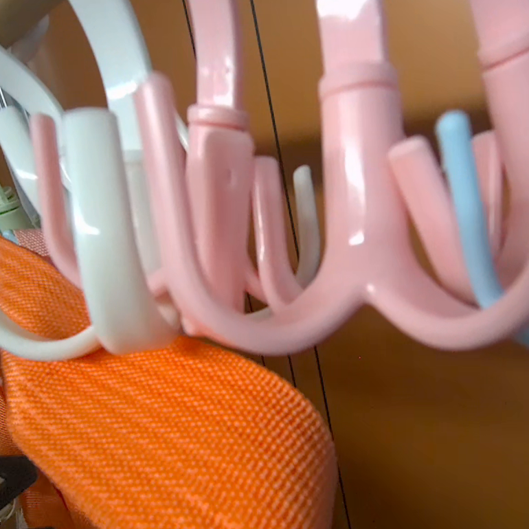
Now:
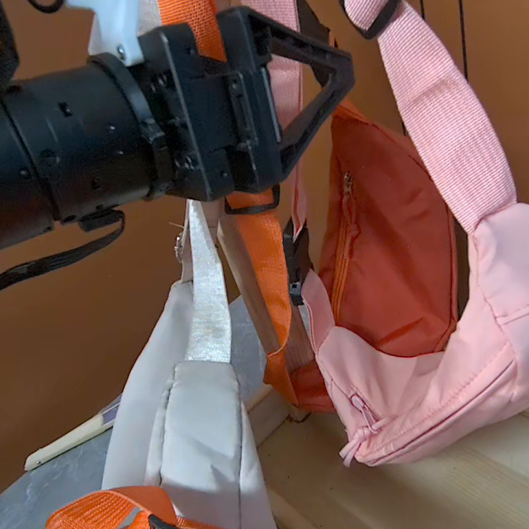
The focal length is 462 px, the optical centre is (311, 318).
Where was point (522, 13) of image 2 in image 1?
[367, 382]
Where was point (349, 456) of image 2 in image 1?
out of view
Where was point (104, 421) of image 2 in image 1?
out of view
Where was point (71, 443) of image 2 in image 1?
out of view
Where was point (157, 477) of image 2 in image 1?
out of view
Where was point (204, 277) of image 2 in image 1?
out of view
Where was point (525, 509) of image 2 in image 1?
out of view
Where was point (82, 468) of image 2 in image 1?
out of view
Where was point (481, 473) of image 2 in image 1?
out of view
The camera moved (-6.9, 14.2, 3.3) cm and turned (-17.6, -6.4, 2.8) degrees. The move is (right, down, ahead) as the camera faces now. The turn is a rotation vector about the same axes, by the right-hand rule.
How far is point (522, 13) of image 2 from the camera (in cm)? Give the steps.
Match in image 1: (367, 382)
Lens distortion: small, but non-square pixels can throw off triangulation
Estimated depth: about 35.1 cm
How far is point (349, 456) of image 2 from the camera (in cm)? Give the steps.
Match in image 1: out of view, so can't triangulate
Estimated depth: about 39.5 cm
